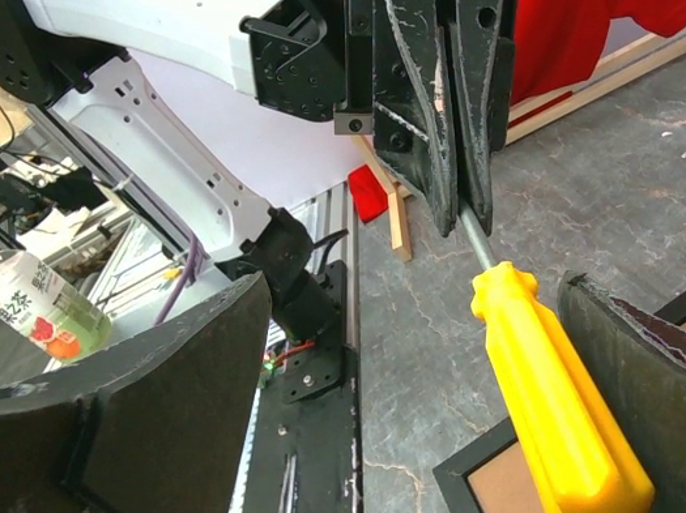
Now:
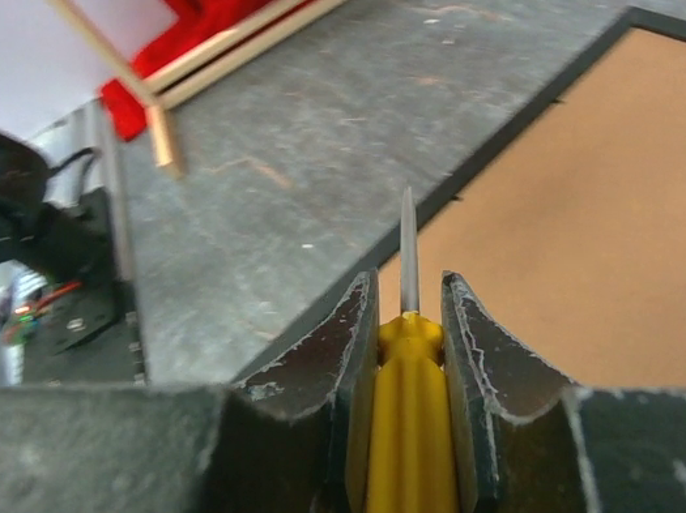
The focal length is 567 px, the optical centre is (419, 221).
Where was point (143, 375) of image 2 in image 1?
[357, 439]
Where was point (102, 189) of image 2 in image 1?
[341, 262]
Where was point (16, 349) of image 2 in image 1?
[257, 391]
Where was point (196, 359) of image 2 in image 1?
[406, 435]
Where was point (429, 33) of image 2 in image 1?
[662, 145]
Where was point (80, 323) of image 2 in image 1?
[309, 379]
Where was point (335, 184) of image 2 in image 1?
[554, 287]
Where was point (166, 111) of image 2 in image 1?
[403, 199]
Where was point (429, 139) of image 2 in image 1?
[658, 253]
